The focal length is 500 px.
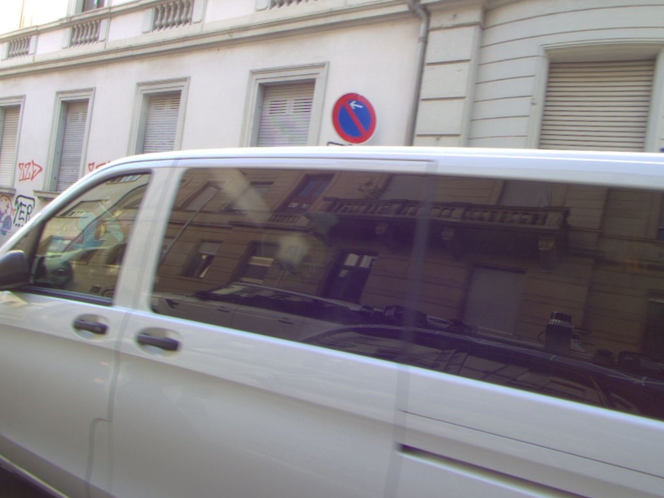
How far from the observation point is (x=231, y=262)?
1.67 metres

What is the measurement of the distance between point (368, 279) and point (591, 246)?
2.11 ft

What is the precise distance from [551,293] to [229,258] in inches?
37.7

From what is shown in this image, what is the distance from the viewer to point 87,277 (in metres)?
2.89

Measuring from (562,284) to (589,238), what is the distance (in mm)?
152

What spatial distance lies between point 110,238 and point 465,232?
159 centimetres

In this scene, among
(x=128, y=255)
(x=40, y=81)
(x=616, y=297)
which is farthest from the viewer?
(x=40, y=81)

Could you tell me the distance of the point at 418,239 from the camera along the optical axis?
1.33 meters

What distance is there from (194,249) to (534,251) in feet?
4.18

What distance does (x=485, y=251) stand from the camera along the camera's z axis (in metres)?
1.31

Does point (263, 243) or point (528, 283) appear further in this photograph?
point (263, 243)

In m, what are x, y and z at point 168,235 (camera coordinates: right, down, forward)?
(-0.66, -0.05, 2.07)

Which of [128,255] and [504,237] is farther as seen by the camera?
[128,255]

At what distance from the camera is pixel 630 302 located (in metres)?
1.10

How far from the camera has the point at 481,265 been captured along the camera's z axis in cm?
140

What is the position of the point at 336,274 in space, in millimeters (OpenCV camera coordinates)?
(15, 77, 1581)

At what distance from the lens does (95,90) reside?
32.2 ft

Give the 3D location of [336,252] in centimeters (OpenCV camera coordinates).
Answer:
(1, 1, 147)

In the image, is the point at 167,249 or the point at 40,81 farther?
the point at 40,81

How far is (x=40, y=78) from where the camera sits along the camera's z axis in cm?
1114

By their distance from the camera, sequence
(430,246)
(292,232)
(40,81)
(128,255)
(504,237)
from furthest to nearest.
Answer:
(40,81), (128,255), (292,232), (430,246), (504,237)

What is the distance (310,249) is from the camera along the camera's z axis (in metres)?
1.56

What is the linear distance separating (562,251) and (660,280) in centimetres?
22
